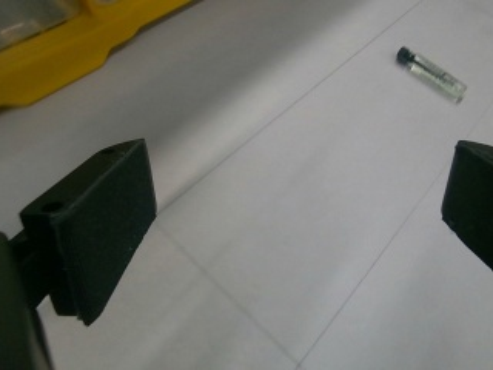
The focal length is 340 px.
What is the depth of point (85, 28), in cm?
18.5
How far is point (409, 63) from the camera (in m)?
0.232
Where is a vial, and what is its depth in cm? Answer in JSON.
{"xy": [432, 74], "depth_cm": 23.1}
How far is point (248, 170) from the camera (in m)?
0.178
